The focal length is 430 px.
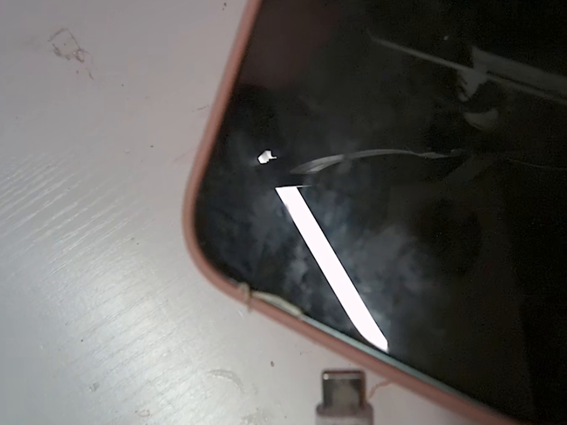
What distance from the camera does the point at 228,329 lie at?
7.21 inches

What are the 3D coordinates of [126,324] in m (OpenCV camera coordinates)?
(-0.065, 0.045, 0.189)

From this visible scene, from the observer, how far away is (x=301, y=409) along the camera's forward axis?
0.570 ft

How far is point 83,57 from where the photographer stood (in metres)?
0.211

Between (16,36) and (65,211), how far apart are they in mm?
79

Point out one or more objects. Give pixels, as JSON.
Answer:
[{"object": "phone", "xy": [499, 134]}]

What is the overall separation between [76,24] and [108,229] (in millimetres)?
89

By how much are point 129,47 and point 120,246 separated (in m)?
0.084

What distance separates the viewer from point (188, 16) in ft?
0.687

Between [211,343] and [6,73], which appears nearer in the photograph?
[211,343]

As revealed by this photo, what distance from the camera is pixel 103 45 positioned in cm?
21.1

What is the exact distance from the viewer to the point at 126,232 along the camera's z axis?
0.195 m

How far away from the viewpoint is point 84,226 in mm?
198

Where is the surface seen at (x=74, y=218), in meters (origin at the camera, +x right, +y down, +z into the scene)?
(-0.088, 0.004, 0.199)

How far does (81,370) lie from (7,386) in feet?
0.101

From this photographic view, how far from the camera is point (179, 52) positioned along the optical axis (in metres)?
0.207
